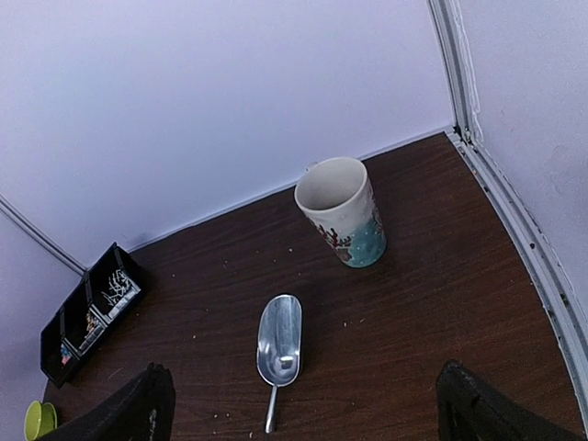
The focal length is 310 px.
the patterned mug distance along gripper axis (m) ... 0.33
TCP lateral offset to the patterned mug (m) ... right 0.04
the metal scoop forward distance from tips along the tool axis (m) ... 0.23
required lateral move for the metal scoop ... left
